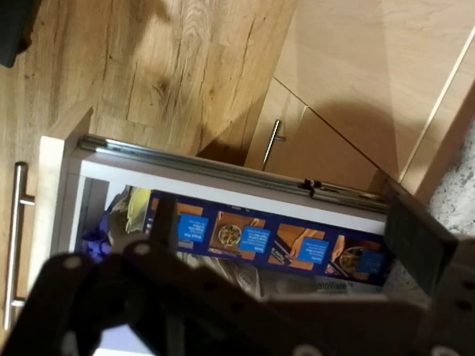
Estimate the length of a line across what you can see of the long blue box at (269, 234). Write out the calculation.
Physical size: about 5.9 cm
Endpoints: (263, 267), (274, 213)
Size in the image = sqrt((274 - 263)^2 + (267 - 213)^2) = 55 px
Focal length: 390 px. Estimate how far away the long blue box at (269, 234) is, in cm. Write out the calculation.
Distance = focal length * physical size / size in the image = 390 * 5.9 / 55 = 41.8 cm
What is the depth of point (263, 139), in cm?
99.1
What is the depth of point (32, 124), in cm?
113.9
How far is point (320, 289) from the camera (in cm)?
45.3
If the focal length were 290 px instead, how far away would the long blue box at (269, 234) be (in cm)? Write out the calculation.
Distance = focal length * physical size / size in the image = 290 * 5.9 / 55 = 31.1 cm
